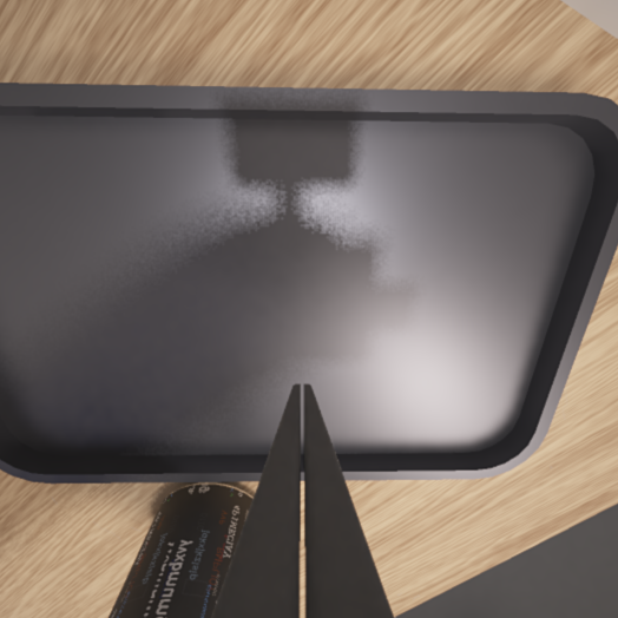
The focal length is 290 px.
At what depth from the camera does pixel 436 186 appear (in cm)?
12.9

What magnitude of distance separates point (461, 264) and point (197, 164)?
0.421 feet

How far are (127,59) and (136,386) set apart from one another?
0.149 m

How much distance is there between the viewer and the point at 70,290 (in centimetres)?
14.0

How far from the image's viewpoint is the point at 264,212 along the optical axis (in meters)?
0.130

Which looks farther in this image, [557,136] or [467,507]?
[467,507]

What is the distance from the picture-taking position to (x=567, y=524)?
0.214 metres

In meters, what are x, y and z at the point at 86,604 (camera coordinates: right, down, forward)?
(-0.180, 0.237, 0.230)

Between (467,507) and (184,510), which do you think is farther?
(467,507)

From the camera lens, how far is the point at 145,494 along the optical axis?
191 mm

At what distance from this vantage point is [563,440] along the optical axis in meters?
0.186

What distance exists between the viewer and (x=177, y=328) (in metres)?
0.148

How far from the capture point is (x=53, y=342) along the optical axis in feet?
0.487

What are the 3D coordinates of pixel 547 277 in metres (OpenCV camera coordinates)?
(0.117, -0.016, 0.145)

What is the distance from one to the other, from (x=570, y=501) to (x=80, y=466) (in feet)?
1.053

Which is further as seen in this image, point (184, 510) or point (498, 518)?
point (498, 518)

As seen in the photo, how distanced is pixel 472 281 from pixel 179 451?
190 mm
